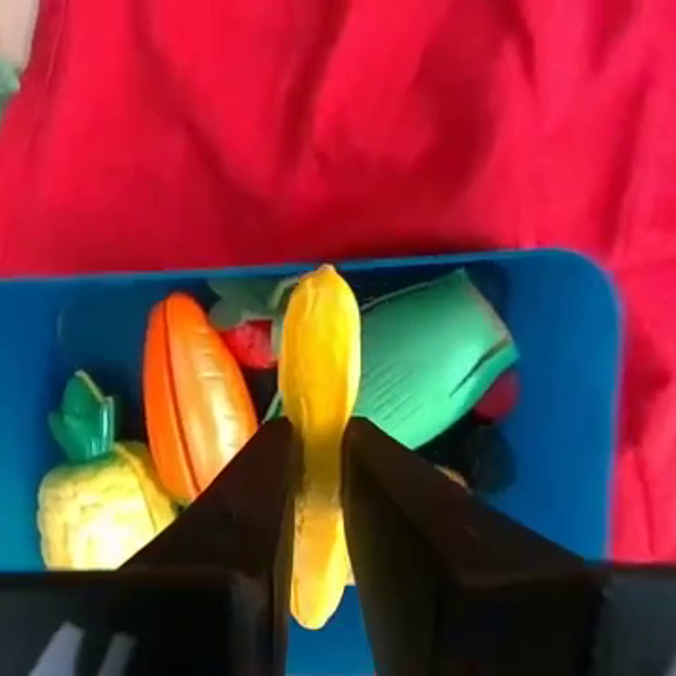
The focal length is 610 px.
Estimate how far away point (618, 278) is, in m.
0.211
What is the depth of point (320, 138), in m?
0.213
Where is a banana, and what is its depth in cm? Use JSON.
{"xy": [322, 344], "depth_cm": 10.3}
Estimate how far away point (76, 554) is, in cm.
19.7
